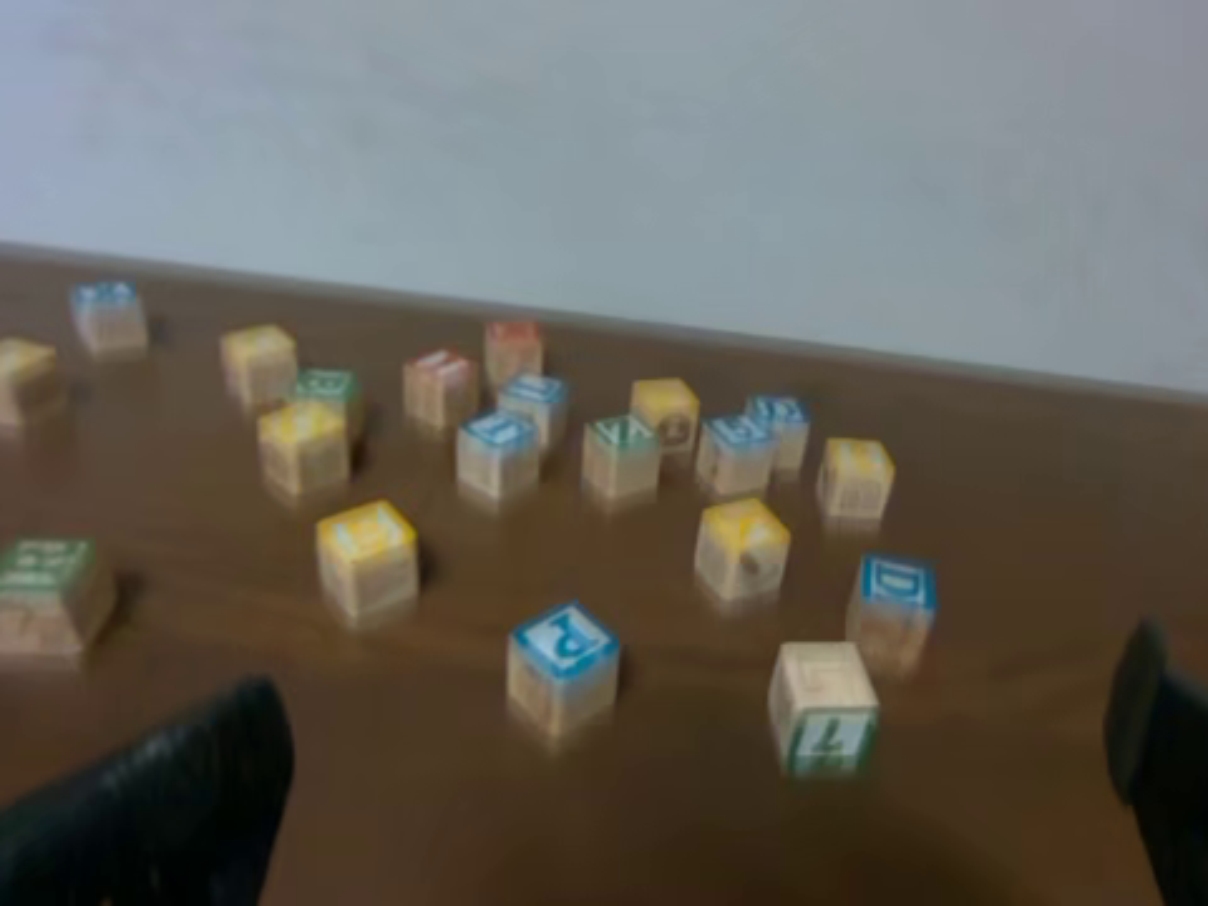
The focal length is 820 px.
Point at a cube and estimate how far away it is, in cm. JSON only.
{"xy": [41, 600], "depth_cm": 27.8}
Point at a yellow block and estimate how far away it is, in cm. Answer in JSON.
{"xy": [741, 519], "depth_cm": 36.6}
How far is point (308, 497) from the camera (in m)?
0.39
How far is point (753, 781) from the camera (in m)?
0.29
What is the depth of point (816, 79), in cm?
53.0
